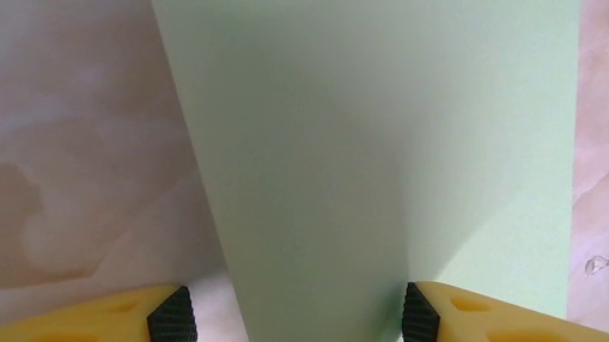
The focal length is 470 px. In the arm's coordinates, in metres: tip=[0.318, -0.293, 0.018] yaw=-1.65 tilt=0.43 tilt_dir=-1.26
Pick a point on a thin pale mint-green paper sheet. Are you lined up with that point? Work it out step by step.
Thin pale mint-green paper sheet: at (365, 0)
Spot straight below the gripper: (287, 292)
Error right in the picture ≈ 0.016 m
Error up in the picture ≈ 0.057 m
Picture right, in the arm's axes = (cos(yaw), sin(yaw)) = (cos(-1.65), sin(-1.65)) = (-0.079, -0.997)
Picture up, in the arm's axes = (-sin(yaw), cos(yaw)) = (0.997, -0.079)
Move = error right × picture right + error up × picture up = 0.016 × (-0.079, -0.997) + 0.057 × (0.997, -0.079) = (0.056, -0.020) m
New position = tip + move = (0.318, -0.293) + (0.056, -0.020) = (0.374, -0.313) m
Length of the move = √(0.056² + (-0.020)²) = 0.059 m
Lined up (within 0.02 m)? 0.059 ≥ 0.02, so no
